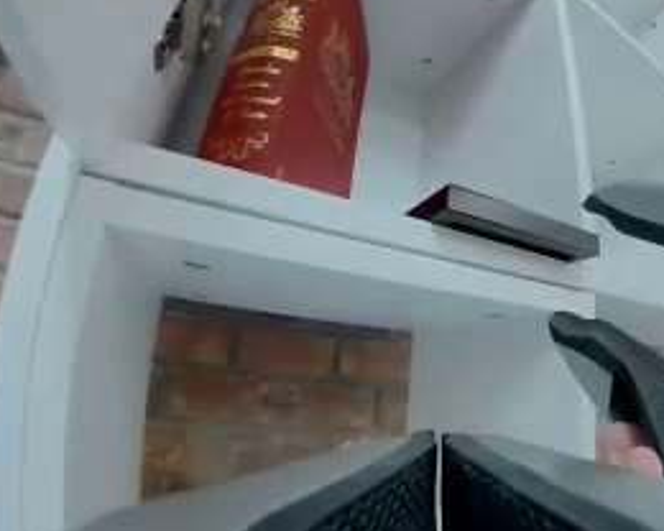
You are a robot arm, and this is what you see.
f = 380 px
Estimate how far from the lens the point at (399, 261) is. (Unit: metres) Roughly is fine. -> 0.18 metres.
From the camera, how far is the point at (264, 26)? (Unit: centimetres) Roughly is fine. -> 24 centimetres.
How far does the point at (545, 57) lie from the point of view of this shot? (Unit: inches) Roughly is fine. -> 11 inches.
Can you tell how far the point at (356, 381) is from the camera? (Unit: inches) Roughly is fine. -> 19 inches.
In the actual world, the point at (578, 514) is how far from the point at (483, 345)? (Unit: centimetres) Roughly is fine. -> 27 centimetres.
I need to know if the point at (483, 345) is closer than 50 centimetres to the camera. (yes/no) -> Yes.
